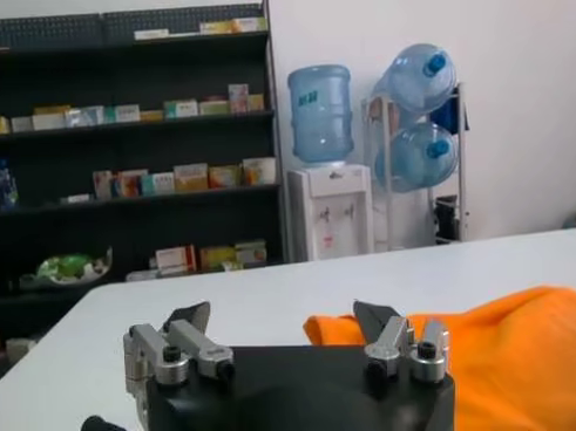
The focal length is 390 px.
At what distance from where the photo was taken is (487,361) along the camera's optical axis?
0.296m

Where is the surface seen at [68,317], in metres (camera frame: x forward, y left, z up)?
(0.512, 0.303, -0.141)

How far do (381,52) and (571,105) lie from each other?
112.5 centimetres

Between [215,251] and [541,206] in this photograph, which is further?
[541,206]

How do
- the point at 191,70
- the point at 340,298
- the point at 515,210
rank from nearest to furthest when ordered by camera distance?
the point at 340,298, the point at 191,70, the point at 515,210

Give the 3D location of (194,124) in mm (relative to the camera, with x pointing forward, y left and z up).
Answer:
(1715, 424, 408)

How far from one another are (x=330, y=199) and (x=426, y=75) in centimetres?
61.3

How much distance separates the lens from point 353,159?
1922 millimetres

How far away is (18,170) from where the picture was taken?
1.737 metres

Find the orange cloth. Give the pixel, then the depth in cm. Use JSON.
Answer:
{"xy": [523, 350], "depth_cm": 29.8}

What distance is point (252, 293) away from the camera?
549 mm

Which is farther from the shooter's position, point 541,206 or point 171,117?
point 541,206

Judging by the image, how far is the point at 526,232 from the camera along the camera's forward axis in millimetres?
2253

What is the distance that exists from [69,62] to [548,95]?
2.387 m

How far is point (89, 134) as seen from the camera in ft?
5.521

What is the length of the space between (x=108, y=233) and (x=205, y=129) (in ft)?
2.274

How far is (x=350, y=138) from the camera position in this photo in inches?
66.78

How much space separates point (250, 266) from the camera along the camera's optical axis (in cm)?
178.3
